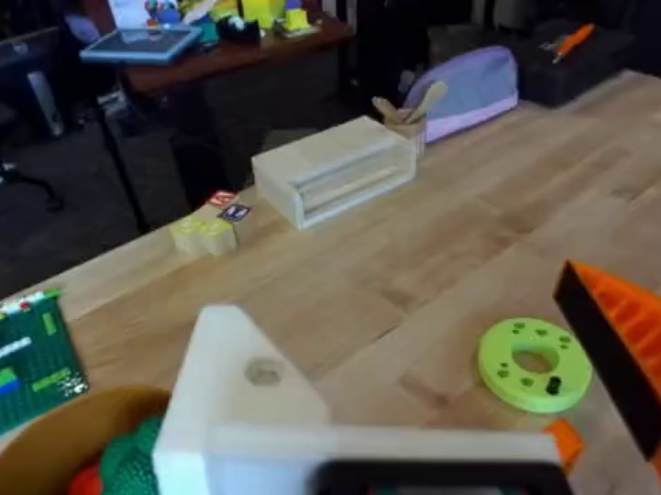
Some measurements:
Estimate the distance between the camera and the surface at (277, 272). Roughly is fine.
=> 0.6 m
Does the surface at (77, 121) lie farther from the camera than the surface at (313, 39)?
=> yes
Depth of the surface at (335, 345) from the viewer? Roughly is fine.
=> 0.5 m
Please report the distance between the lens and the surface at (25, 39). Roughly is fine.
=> 3.0 m
